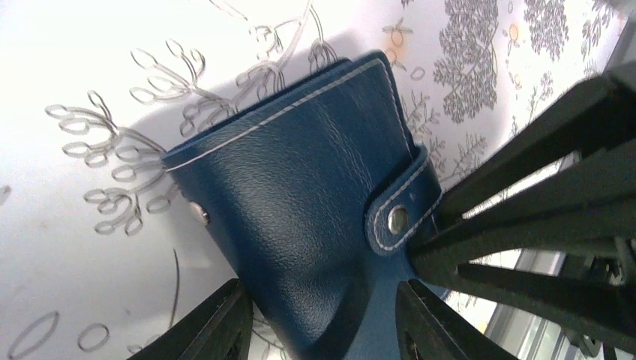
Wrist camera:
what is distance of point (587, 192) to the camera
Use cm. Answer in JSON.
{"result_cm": 7.7}

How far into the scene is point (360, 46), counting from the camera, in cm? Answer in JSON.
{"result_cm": 12.2}

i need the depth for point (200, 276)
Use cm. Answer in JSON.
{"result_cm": 9.2}

